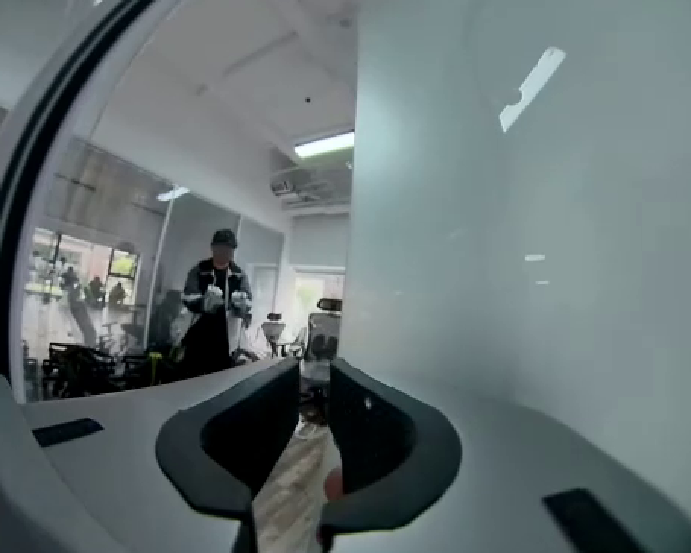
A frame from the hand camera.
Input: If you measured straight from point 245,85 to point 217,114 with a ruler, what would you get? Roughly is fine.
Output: roughly 66 centimeters
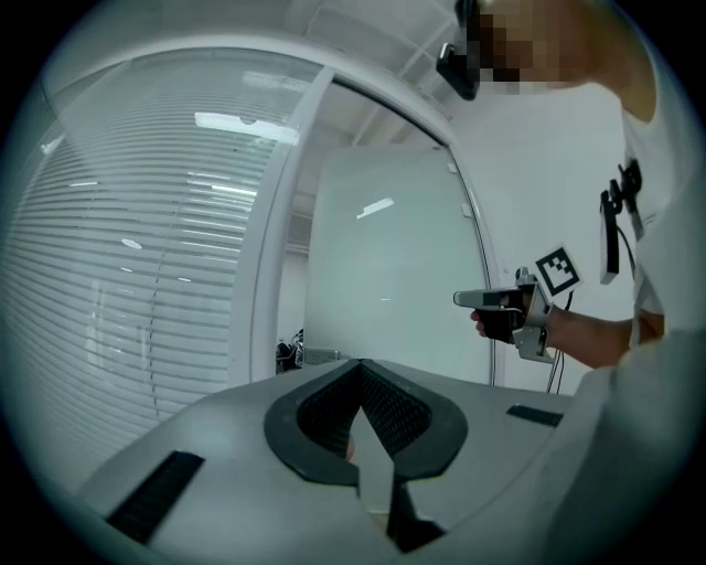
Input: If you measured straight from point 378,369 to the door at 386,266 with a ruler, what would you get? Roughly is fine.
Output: roughly 74 centimeters
